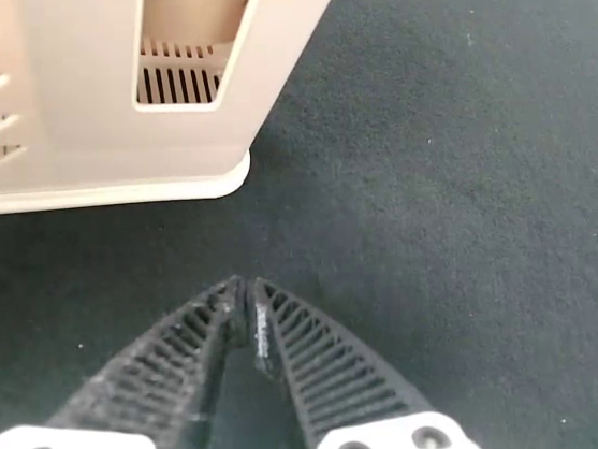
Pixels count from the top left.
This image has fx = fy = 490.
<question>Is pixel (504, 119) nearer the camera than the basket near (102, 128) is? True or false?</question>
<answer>false</answer>
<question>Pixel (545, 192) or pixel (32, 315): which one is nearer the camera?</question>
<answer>pixel (32, 315)</answer>
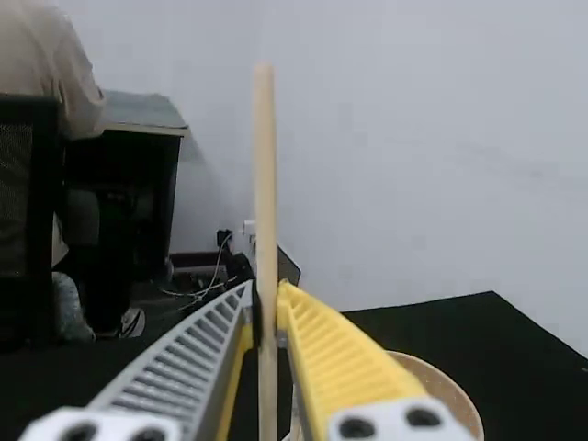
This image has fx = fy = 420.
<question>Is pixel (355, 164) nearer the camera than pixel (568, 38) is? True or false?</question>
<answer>false</answer>
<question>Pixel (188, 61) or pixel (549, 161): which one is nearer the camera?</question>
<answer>pixel (549, 161)</answer>
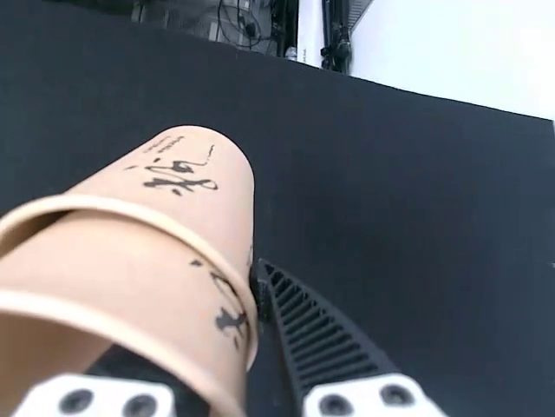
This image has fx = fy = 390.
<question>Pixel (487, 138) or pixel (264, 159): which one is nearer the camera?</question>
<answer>pixel (264, 159)</answer>
